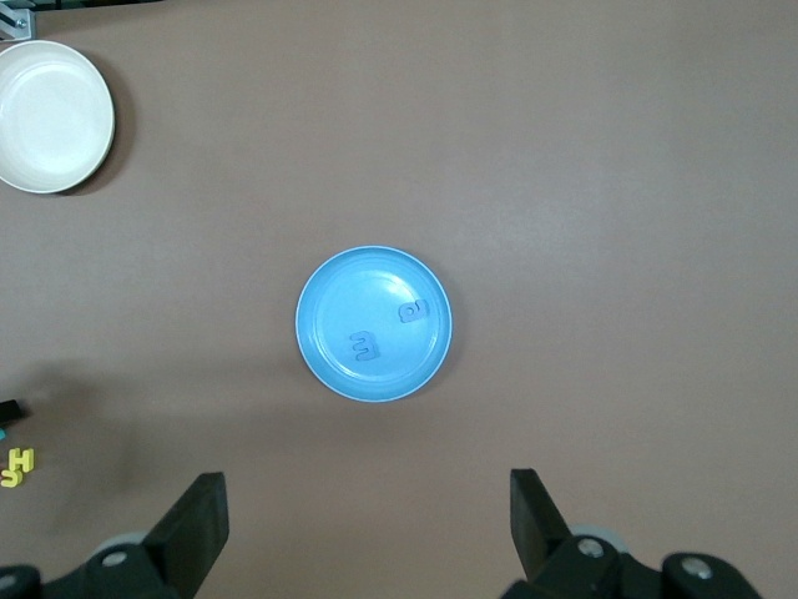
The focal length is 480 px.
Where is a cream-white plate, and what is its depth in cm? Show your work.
Pixel: (56, 105)
Edge pixels: (57, 44), (57, 191)
Apparent size = 191 - 44 = 147 px
Actual size ≈ 19.2 cm
Distance = focal length · actual size / apparent size = 480 · 19.2 / 147 = 62.7 cm
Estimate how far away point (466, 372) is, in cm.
62.2
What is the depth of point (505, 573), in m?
0.629
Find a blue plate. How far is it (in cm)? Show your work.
Pixel: (372, 311)
Edge pixels: (296, 323), (451, 323)
Apparent size = 451 - 296 = 155 px
Actual size ≈ 19.7 cm
Distance = focal length · actual size / apparent size = 480 · 19.7 / 155 = 61.0 cm
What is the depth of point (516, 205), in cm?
60.9
